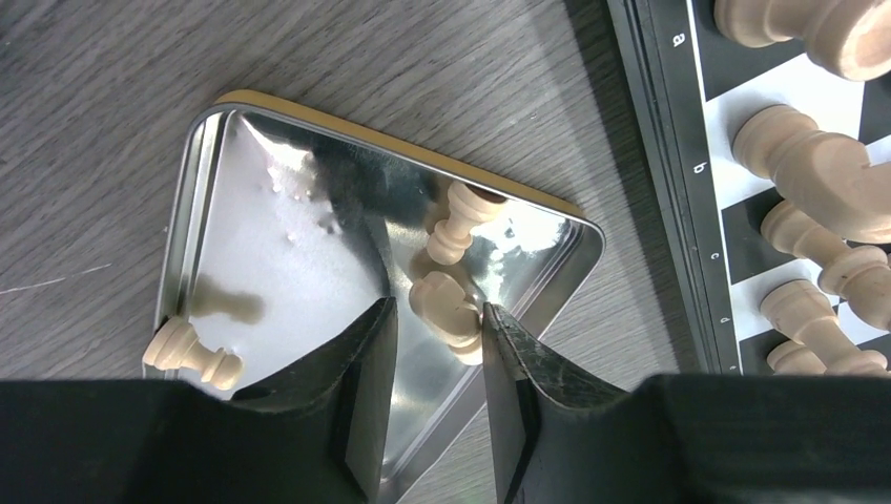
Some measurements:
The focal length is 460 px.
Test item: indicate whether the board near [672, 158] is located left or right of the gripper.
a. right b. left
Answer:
a.
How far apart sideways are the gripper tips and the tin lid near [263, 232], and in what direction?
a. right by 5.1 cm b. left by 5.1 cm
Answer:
b.
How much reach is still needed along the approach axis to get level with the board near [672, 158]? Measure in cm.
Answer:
0.7 cm.
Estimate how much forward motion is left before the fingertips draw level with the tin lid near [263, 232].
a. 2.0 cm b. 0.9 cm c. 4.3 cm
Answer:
b.
